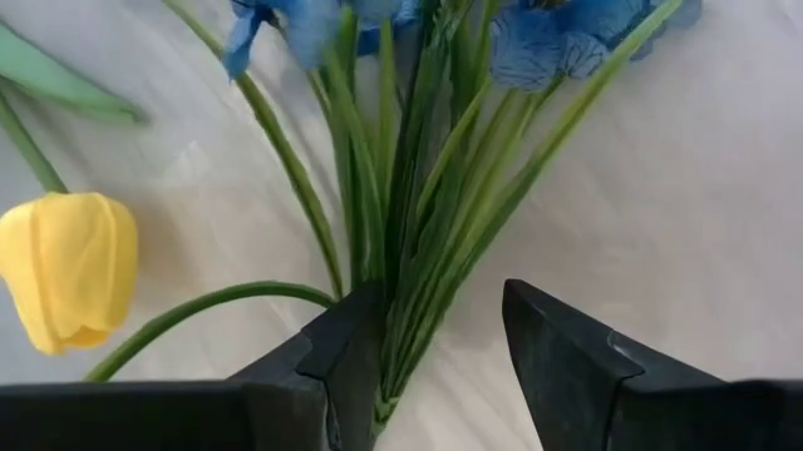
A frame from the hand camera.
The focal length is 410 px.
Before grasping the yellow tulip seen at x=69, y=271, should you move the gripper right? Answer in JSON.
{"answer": false}
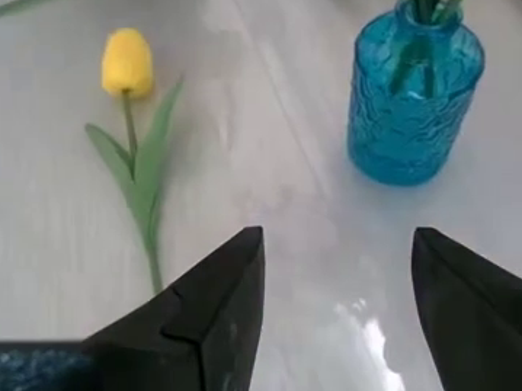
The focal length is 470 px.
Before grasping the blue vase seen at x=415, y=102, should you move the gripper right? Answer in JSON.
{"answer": true}
